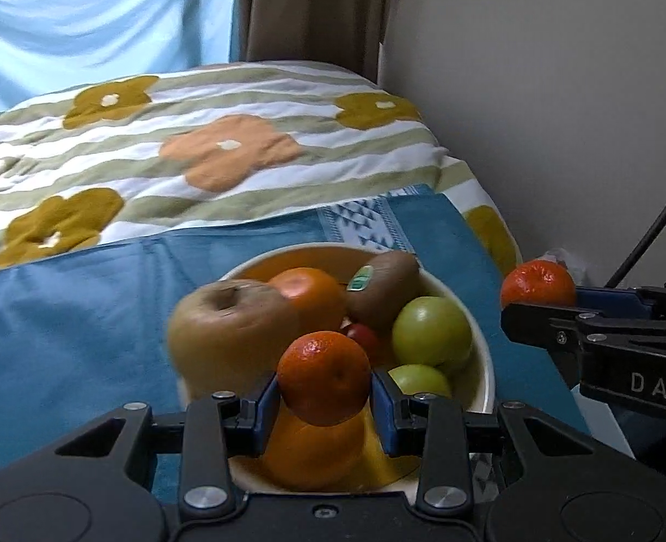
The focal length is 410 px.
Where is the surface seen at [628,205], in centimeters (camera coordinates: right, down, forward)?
(56.7, -13.2, 62.3)

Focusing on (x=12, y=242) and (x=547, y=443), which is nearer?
(x=547, y=443)

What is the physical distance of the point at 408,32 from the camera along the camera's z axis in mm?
1146

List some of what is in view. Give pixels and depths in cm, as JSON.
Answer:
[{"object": "bowl", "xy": [480, 352], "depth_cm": 26.0}]

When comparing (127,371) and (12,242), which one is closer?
(127,371)

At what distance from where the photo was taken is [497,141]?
36.85 inches

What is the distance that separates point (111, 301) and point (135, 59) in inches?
53.66

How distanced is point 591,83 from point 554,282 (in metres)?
0.72

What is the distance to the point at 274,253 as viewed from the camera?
0.30 m

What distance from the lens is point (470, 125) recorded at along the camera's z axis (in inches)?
40.12

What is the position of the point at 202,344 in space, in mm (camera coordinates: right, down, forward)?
(-64, 36, 189)

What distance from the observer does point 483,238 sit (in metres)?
0.65

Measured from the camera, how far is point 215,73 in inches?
40.74

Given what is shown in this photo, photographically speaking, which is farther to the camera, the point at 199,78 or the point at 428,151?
the point at 199,78

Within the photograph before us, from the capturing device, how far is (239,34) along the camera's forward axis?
4.137ft

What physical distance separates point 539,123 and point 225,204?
0.70 m

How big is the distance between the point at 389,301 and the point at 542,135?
755mm

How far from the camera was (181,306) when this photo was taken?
0.679 ft
